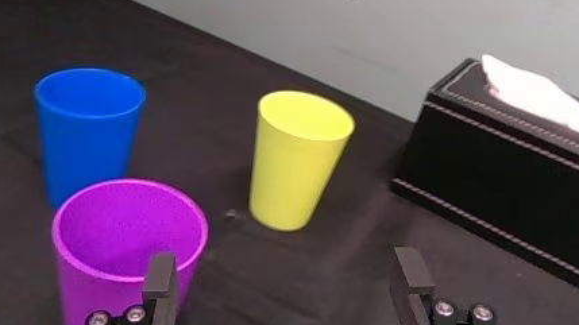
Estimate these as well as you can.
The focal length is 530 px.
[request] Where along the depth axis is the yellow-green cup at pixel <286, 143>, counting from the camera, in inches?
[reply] About 13.0 in
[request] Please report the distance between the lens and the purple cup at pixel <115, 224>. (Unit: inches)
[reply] About 10.2 in
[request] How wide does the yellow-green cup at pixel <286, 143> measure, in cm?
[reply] About 5.3 cm
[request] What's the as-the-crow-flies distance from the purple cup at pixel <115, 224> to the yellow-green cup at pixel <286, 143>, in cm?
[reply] About 11.9 cm
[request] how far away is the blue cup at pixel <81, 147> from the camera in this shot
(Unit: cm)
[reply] About 30.6 cm
